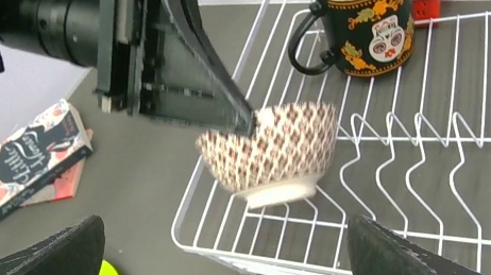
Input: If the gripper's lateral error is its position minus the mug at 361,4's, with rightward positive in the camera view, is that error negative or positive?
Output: negative
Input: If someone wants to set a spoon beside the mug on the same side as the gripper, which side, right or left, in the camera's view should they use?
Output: left
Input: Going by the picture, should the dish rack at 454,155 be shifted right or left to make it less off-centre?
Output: left
